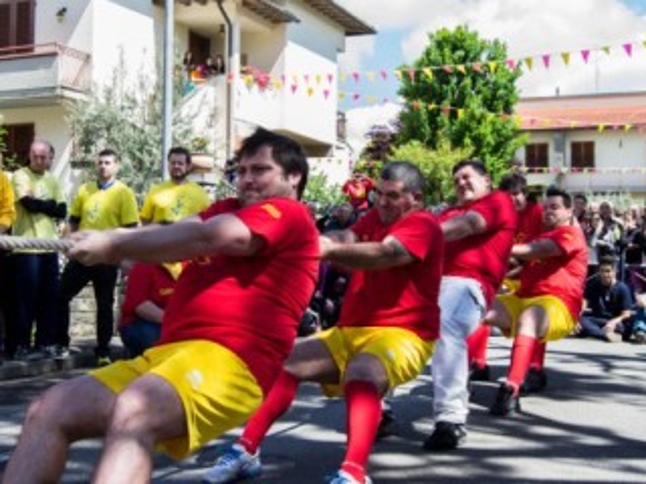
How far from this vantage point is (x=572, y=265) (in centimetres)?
787

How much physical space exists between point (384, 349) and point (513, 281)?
4.14m

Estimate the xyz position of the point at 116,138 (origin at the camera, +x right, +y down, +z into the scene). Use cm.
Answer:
(-447, -225, 2316)

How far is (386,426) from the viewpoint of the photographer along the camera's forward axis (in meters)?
6.36

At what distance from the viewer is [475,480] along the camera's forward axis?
5145 mm

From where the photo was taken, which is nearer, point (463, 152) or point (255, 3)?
point (255, 3)

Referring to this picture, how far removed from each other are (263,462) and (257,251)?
2.16m

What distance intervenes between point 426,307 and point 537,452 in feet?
3.83

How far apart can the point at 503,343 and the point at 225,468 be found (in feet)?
25.9

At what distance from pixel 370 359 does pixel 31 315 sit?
468 centimetres

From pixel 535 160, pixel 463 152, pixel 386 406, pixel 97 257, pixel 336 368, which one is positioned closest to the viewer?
pixel 97 257

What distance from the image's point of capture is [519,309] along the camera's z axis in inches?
305

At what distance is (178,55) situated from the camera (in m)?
25.9

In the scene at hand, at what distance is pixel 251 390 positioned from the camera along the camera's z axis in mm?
3434

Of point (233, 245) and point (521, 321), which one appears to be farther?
point (521, 321)

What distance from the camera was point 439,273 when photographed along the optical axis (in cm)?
545

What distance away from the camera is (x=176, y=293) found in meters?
3.69

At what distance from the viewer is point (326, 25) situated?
32.6 metres

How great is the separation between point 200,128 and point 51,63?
13.4 ft

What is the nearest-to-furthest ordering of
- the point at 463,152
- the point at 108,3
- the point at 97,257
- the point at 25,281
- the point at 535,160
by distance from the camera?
the point at 97,257 < the point at 25,281 < the point at 108,3 < the point at 463,152 < the point at 535,160

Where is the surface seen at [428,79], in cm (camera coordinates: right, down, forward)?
(384, -591, 3955)

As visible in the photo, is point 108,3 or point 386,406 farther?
point 108,3

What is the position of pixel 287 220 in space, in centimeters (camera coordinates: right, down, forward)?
(-12, -7, 361)
